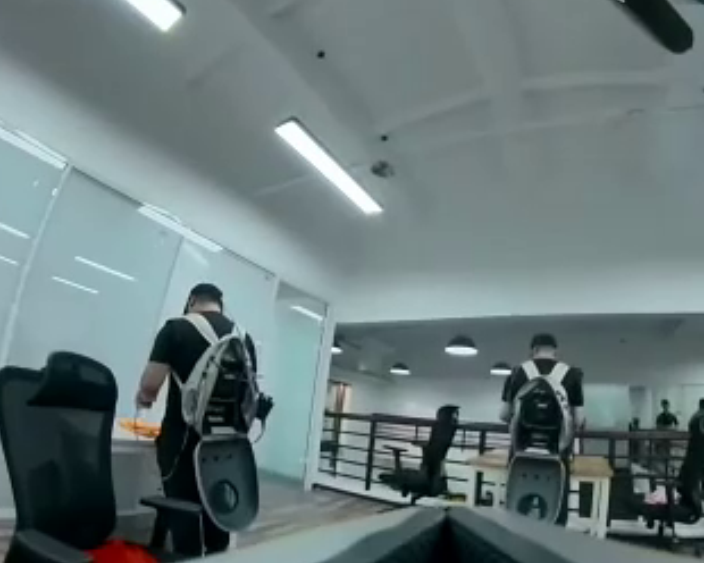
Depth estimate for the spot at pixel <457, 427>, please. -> Approximately 8.9 ft.
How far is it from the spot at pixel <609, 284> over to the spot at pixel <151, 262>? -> Straight line: 12.9 ft.
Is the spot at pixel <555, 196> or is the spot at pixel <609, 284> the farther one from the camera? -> I think the spot at pixel <555, 196>.
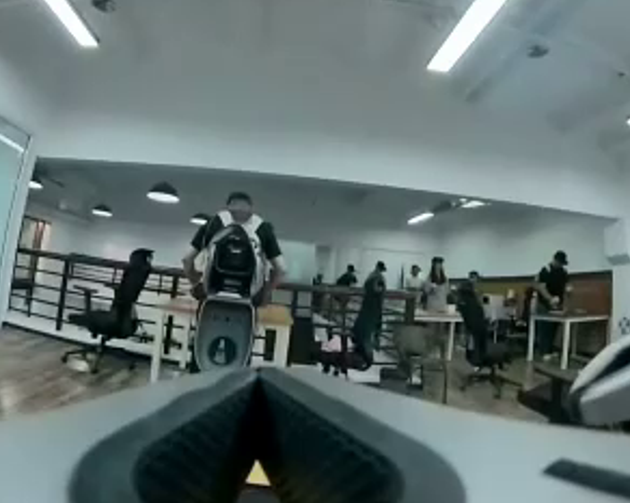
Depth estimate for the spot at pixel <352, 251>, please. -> Approximately 16.6 ft.
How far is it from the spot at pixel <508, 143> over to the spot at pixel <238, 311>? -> Straight line: 12.5 ft.
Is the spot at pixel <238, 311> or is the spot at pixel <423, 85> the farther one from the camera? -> I think the spot at pixel <423, 85>.
